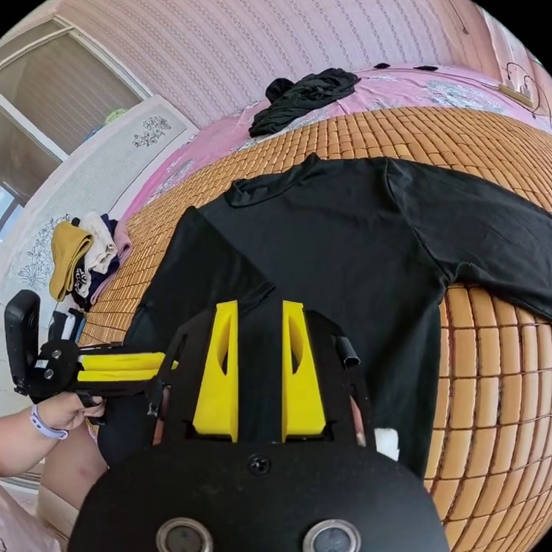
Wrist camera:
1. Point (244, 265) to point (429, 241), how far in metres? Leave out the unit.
0.202
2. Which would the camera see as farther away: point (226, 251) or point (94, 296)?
point (94, 296)
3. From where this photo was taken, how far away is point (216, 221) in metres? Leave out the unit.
0.341
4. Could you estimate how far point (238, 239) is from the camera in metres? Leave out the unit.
0.290
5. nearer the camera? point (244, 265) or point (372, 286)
point (372, 286)
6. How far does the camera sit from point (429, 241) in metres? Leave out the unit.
0.165
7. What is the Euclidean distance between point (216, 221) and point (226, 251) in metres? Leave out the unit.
0.091
